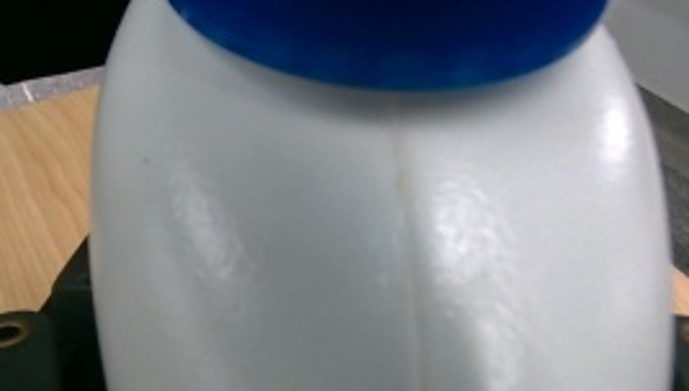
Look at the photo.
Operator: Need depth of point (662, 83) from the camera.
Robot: 162.3cm
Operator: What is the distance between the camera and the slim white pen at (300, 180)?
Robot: Not in frame
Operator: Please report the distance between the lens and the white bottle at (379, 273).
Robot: 5.6cm
